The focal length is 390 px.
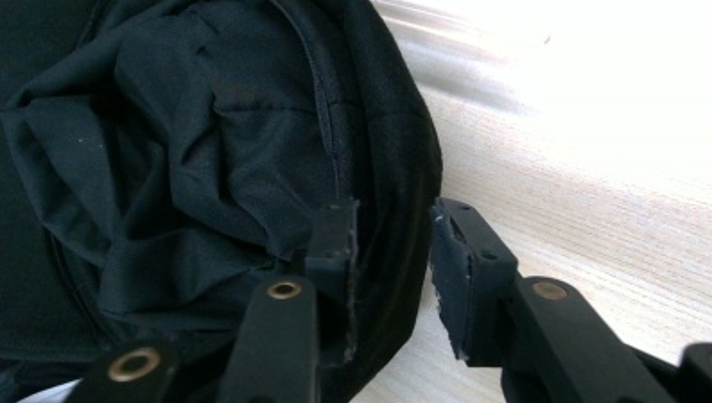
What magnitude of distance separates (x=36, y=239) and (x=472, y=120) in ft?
0.82

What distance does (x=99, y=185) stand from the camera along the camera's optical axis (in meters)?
0.21

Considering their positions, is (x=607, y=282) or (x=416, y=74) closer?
(x=607, y=282)

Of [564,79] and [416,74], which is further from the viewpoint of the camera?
[416,74]

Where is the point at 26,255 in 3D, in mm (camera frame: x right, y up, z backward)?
(-190, -31, -225)

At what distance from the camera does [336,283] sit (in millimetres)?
77

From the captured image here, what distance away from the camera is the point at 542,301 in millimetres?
67

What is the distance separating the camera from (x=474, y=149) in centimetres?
17.9

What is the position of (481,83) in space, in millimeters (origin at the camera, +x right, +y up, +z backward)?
(57, 54, -178)

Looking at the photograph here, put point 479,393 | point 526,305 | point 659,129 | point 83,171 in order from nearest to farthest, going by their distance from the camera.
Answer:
point 526,305 < point 659,129 < point 479,393 < point 83,171

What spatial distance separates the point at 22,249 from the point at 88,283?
44 mm

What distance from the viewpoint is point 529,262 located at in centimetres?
16.9

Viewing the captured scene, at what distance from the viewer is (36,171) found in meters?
0.22

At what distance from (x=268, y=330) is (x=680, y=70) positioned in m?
0.18

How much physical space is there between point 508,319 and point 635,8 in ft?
0.51

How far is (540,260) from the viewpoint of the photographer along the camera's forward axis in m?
0.17

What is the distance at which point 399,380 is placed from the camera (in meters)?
0.19

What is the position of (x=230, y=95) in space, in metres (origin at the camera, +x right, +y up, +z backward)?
(-0.055, 0.046, -0.170)

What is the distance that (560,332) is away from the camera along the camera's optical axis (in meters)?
0.06

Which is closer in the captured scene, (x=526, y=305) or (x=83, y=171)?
(x=526, y=305)

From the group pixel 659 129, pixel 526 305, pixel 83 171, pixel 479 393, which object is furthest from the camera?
pixel 83 171

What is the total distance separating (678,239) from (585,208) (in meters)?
0.03
